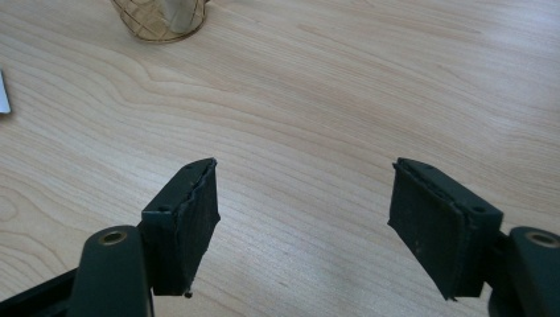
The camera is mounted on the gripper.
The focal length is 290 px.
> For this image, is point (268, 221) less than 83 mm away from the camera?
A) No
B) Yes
A
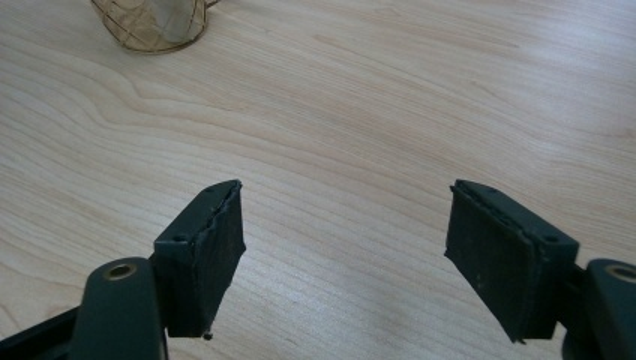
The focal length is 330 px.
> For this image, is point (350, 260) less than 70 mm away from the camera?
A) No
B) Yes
A
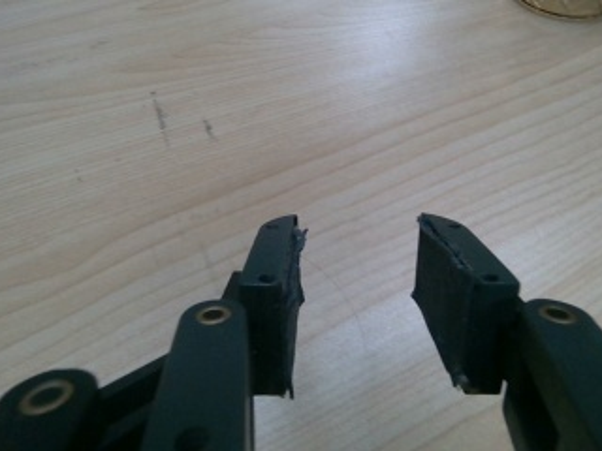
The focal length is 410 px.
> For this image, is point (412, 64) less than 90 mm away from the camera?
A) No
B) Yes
A
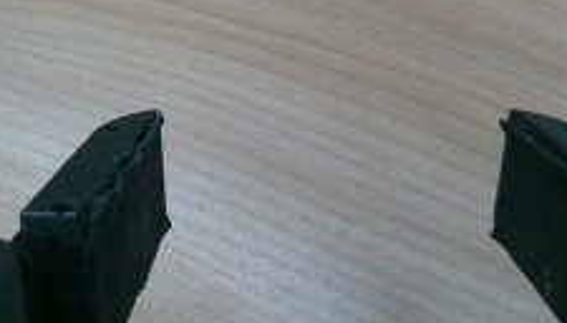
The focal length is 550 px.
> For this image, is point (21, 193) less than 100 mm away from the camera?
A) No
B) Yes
A
